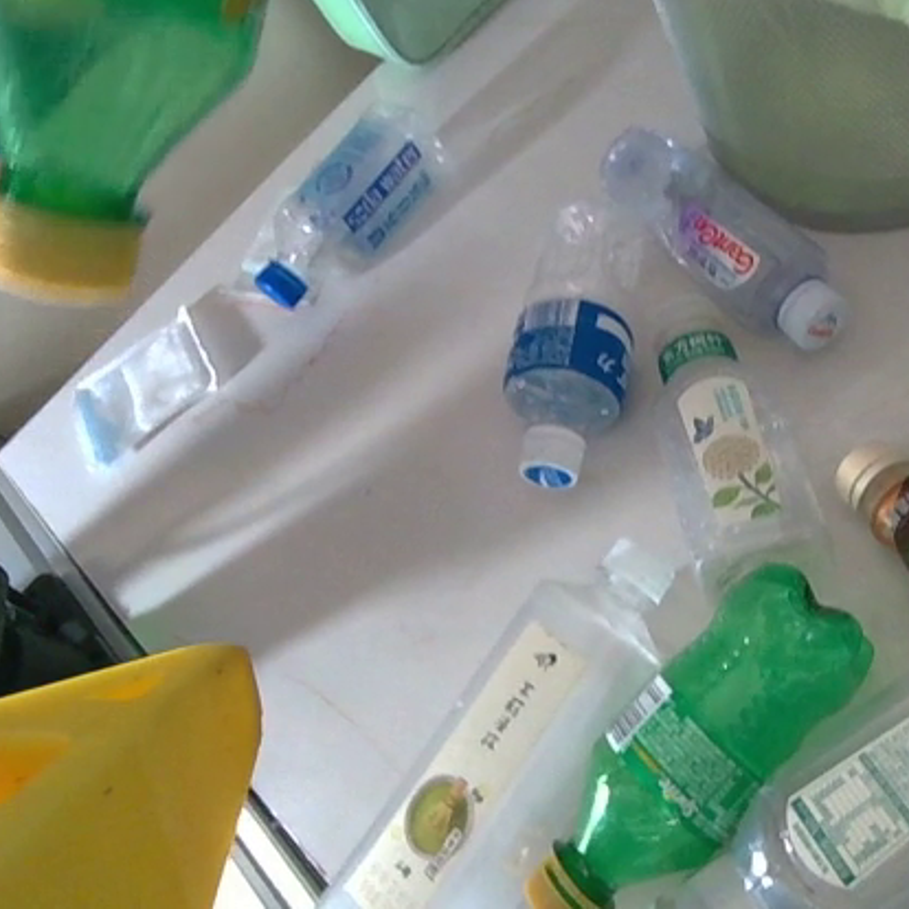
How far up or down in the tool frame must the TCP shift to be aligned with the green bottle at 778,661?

Down by 16.4 centimeters

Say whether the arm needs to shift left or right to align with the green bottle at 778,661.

right

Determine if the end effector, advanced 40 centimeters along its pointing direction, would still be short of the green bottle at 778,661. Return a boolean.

False

